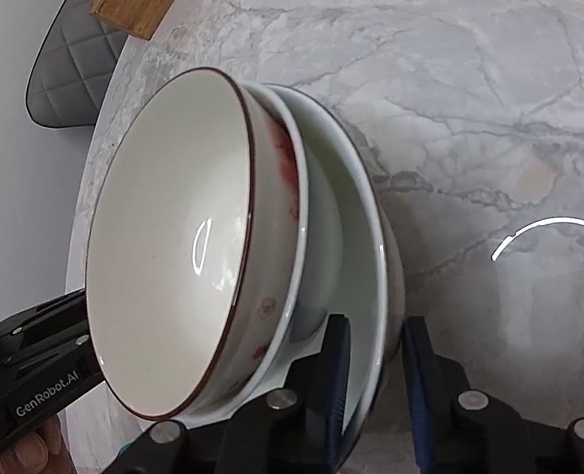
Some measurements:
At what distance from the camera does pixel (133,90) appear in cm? around 39.6 centimeters
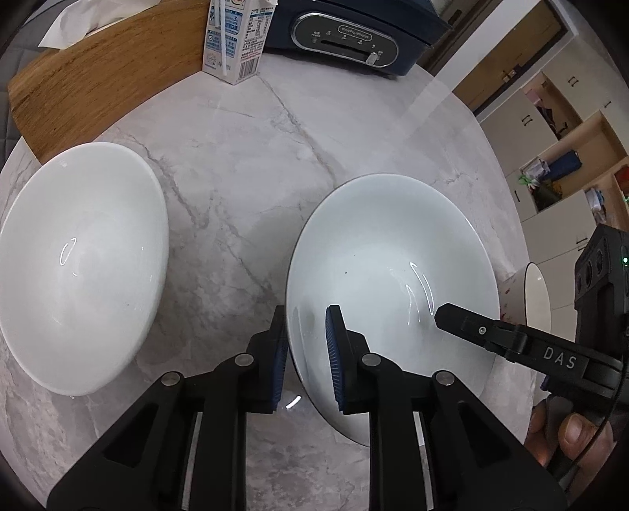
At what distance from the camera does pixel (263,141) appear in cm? around 18.5 centimeters
